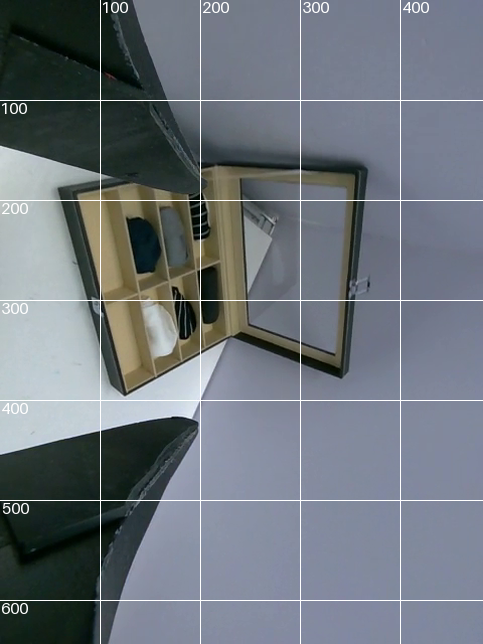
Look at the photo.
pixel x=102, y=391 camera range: 0.687 metres
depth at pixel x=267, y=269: 0.863 metres
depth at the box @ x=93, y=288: 0.579 metres
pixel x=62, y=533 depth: 0.069 metres
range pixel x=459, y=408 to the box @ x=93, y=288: 0.575 metres
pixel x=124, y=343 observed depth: 0.683 metres
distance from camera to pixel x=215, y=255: 0.721 metres
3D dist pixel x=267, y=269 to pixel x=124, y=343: 0.352 metres
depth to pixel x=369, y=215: 0.669 metres
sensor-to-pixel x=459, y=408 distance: 0.587 metres
